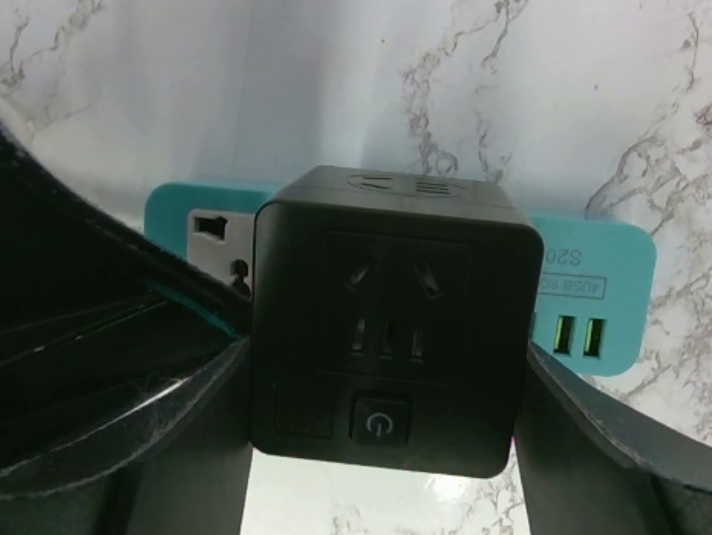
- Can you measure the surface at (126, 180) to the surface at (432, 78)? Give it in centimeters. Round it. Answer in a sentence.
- distance from the surface at (126, 180) to the surface at (432, 78) is roughly 11 cm
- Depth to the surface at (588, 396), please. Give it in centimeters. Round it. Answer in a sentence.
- The surface at (588, 396) appears at a camera distance of 10 cm.
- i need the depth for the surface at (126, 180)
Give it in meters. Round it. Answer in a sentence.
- In camera coordinates, the surface at (126, 180) has a depth of 0.22 m.
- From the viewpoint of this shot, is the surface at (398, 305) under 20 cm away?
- yes
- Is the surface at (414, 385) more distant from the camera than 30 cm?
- no
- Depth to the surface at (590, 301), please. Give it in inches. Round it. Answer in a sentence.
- Measured from the camera, the surface at (590, 301) is 7 in away.
